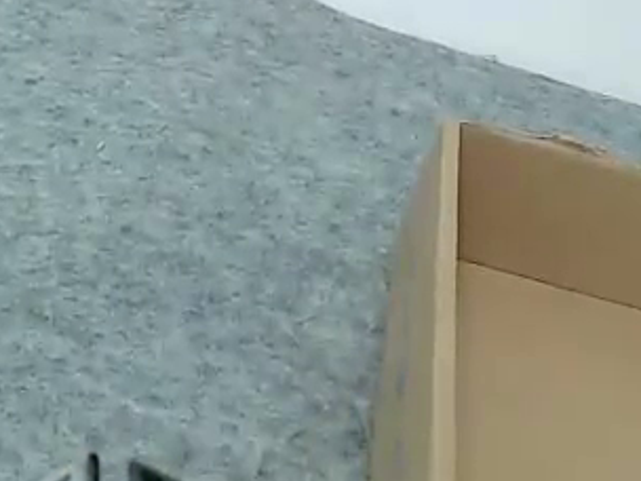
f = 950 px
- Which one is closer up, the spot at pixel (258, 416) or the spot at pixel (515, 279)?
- The spot at pixel (258, 416).
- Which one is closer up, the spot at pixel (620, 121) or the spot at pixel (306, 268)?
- The spot at pixel (306, 268).
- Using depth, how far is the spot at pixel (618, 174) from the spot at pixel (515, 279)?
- Around 1.9 inches.
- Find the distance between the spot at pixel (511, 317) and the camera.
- Around 12.3 inches.
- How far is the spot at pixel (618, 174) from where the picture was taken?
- Around 12.1 inches.
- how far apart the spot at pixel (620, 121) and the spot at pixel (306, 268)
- Around 7.9 inches.
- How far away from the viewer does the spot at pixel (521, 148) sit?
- Around 11.9 inches.
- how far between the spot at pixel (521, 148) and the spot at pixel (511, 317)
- Around 2.1 inches.
